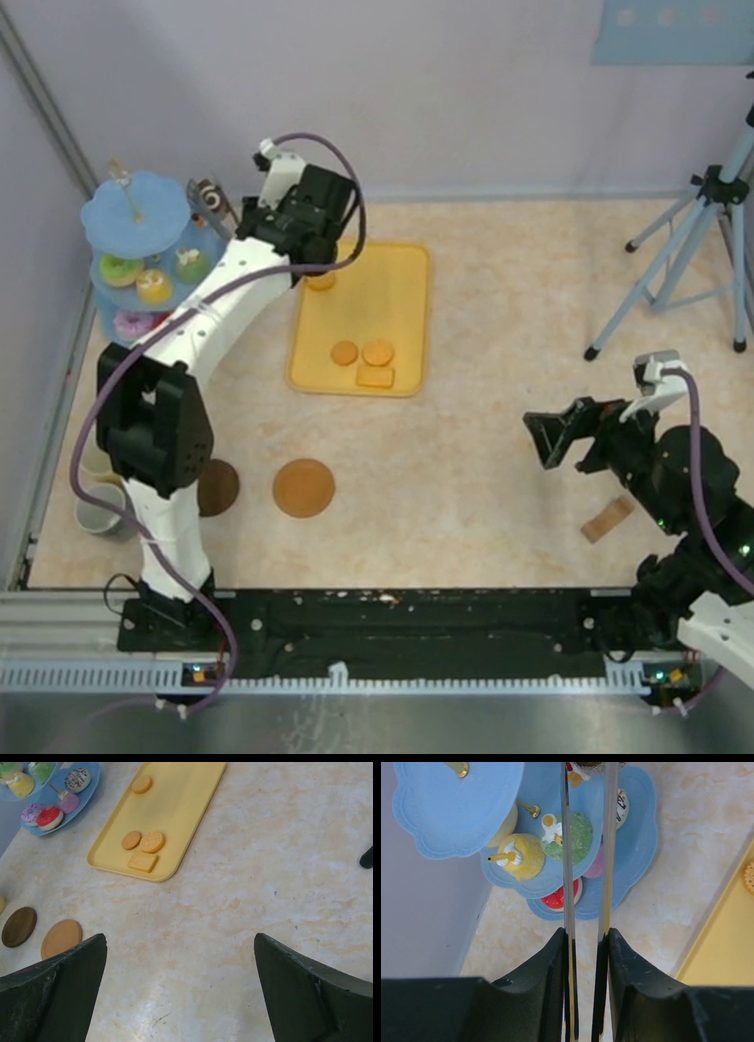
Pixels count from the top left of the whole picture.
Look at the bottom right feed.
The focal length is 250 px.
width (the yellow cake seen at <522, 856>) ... 5.4 cm
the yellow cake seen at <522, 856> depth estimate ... 28.0 cm
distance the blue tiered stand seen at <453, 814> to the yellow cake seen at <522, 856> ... 8.2 cm
